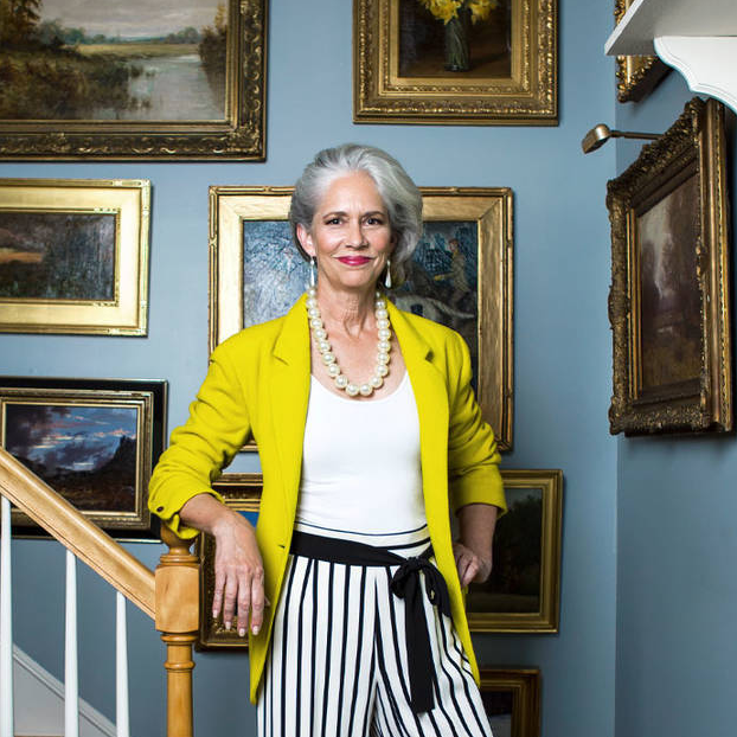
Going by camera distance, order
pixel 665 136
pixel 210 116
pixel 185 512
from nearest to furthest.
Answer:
pixel 185 512
pixel 665 136
pixel 210 116

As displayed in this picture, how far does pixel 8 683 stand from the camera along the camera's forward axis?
1.84 m

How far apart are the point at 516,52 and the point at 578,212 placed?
45cm

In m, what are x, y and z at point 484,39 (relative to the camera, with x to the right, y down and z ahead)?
(0.30, -0.85, 2.87)

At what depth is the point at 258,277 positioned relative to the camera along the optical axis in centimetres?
287

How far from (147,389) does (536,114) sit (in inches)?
48.8

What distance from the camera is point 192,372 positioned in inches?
114

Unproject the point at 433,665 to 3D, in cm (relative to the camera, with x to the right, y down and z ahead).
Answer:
(10, 45, 168)

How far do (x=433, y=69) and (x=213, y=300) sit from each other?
0.83 meters

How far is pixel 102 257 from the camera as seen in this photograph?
2873 millimetres

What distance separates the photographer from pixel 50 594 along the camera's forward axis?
291 centimetres

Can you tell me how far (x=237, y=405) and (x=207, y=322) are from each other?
117 cm

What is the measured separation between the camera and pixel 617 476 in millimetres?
2883

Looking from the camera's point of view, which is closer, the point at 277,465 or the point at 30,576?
the point at 277,465

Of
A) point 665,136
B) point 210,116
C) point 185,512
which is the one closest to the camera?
point 185,512

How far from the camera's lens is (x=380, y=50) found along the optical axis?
286 cm

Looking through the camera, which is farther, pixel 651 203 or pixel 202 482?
pixel 651 203

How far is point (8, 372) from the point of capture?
288cm

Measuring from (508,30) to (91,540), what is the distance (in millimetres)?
1778

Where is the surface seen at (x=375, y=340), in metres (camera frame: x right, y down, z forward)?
(0.01, -0.05, 1.80)

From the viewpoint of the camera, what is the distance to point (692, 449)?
7.58 ft

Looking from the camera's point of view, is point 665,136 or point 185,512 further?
point 665,136

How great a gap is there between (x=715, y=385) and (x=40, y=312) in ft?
5.68
